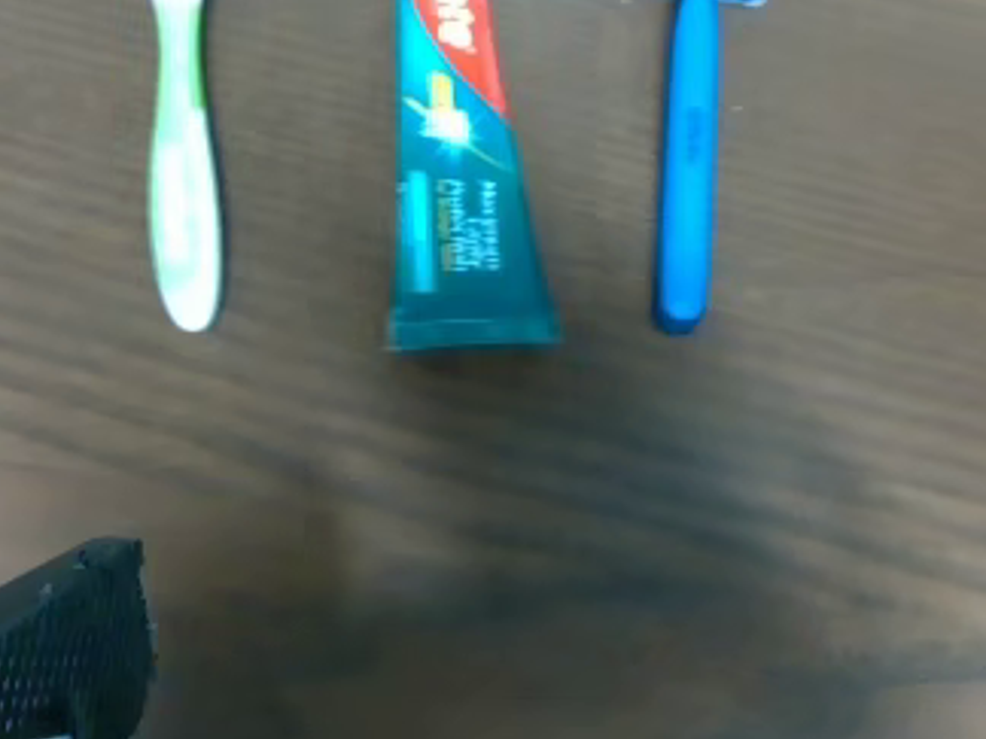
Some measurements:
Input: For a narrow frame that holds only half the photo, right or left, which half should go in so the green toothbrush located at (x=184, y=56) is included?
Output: left
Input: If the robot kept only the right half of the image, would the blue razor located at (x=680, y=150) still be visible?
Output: yes
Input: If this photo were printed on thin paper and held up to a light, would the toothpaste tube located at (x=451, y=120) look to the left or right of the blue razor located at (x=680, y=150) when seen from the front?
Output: left
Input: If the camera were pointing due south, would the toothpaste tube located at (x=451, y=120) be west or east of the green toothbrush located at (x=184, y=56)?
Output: west
